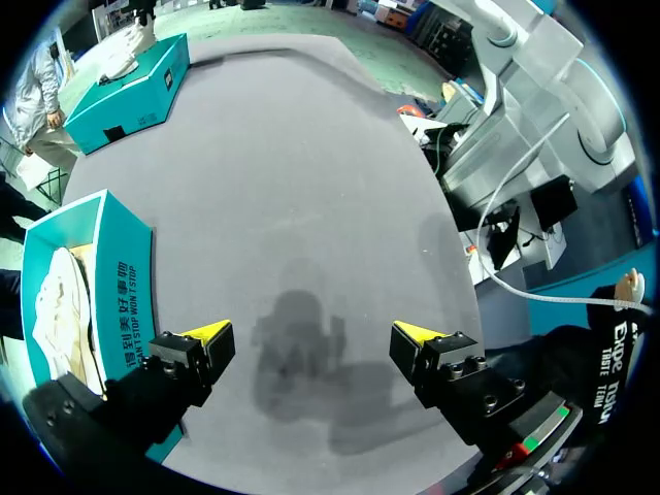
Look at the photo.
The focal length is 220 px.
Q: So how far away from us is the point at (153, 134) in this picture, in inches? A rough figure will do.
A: 14 inches
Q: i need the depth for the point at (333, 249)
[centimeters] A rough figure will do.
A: 36 centimeters
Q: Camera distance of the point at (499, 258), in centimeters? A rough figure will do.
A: 70 centimeters
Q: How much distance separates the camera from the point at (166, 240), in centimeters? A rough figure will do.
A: 30 centimeters
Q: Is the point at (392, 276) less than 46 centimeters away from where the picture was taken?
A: yes
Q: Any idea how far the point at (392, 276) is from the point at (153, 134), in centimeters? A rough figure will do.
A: 61 centimeters
